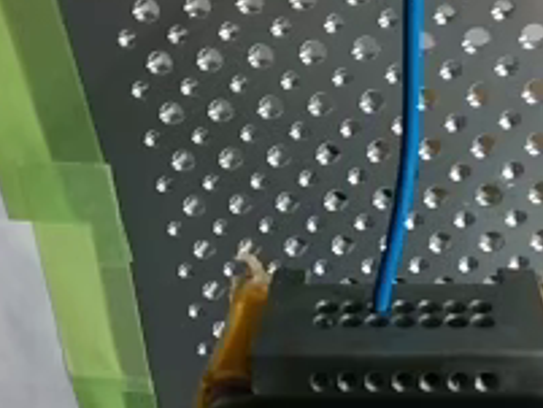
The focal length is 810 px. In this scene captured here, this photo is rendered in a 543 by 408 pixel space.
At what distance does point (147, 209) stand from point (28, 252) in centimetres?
6.3

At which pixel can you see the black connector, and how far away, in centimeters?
(403, 344), 11.3 centimeters

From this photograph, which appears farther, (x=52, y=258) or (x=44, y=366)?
(x=44, y=366)

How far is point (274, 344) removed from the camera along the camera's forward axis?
117mm

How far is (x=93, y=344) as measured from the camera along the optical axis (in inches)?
15.21

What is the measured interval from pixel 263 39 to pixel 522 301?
200mm

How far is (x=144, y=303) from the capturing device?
368 mm

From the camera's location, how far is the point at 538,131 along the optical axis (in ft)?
0.941

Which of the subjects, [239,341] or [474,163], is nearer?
[239,341]

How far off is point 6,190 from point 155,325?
0.276 feet

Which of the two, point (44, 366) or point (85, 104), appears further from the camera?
point (44, 366)

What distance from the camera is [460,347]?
0.111m

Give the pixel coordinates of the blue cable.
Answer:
(411, 82)

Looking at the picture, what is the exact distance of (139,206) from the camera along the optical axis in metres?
0.347

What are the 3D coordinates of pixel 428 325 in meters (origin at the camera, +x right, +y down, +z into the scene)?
(0.023, 0.018, 0.120)

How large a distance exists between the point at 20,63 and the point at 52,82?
0.014m

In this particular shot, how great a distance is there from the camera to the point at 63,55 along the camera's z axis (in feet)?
1.070

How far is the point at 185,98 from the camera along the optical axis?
32.0 centimetres

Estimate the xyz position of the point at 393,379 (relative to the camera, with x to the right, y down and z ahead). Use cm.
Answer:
(1.7, 2.4, 11.2)
